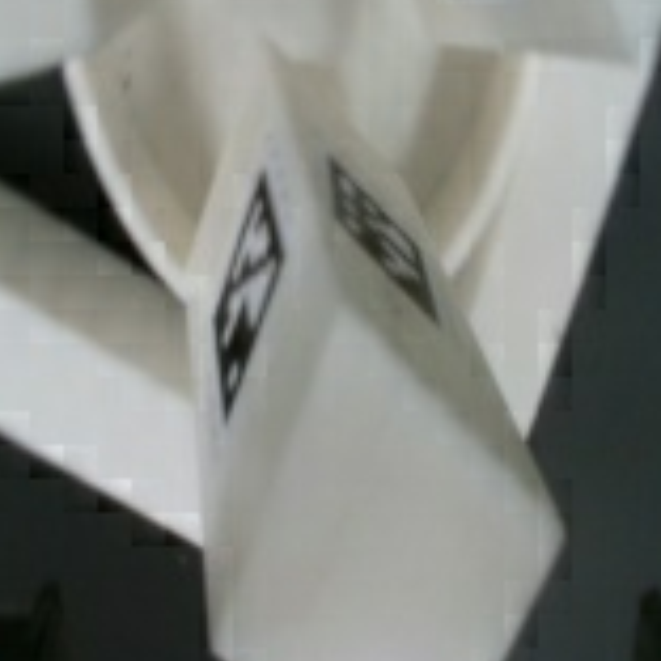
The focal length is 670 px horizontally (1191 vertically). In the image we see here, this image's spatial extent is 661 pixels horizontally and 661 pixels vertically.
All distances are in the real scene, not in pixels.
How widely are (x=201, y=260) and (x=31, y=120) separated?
6.1cm

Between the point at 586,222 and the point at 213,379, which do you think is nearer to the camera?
the point at 213,379

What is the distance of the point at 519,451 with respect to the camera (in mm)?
95

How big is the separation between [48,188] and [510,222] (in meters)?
0.115

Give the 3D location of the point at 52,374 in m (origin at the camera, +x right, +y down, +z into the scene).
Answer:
(-0.063, 0.006, 0.151)

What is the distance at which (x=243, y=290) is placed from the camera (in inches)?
4.45

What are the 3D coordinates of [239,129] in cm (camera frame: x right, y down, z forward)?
(-1.8, -2.3, 13.4)

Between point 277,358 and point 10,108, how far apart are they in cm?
10.8

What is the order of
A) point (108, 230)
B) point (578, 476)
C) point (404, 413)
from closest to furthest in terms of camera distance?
point (404, 413) < point (108, 230) < point (578, 476)

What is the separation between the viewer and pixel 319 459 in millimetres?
87

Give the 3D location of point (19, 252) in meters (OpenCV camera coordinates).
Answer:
(-0.074, -0.010, 0.156)

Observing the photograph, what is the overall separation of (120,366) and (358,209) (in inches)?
2.68

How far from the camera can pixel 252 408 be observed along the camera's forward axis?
0.099 metres

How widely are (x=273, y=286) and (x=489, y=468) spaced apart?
0.117 feet

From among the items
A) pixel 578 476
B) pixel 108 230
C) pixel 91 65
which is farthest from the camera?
pixel 578 476

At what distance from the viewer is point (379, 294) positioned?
93mm

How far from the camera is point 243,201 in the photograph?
0.403 feet

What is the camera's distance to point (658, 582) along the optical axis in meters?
0.207

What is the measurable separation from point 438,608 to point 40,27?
0.211 ft

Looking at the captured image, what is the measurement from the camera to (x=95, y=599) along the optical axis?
0.660ft

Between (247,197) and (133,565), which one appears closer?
(247,197)

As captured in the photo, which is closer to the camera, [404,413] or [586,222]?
[404,413]

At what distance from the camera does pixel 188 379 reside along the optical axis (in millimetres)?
160
